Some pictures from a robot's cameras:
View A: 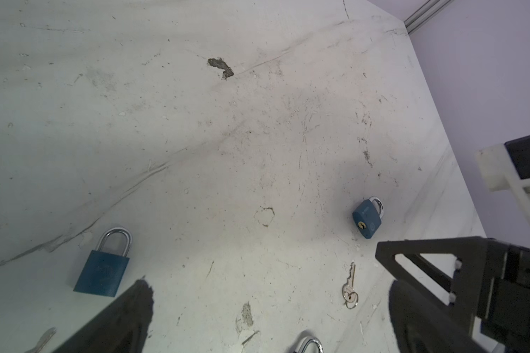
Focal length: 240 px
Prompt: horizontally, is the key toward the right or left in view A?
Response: Right.

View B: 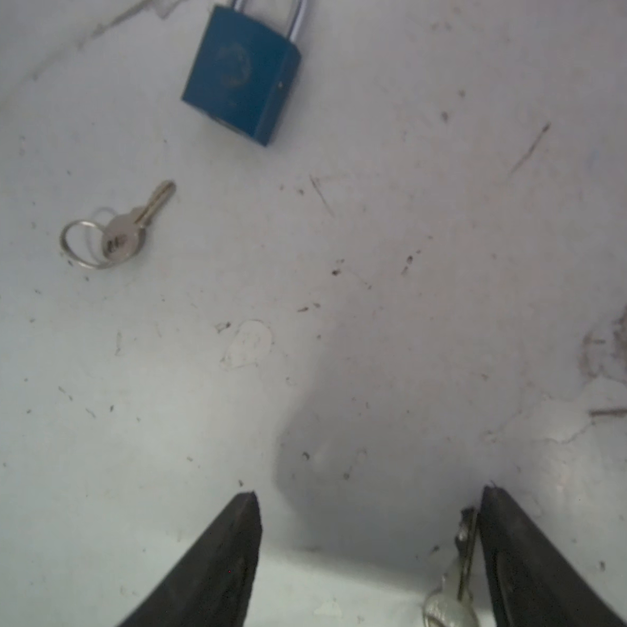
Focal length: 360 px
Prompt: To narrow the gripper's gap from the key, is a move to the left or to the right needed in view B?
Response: Right.

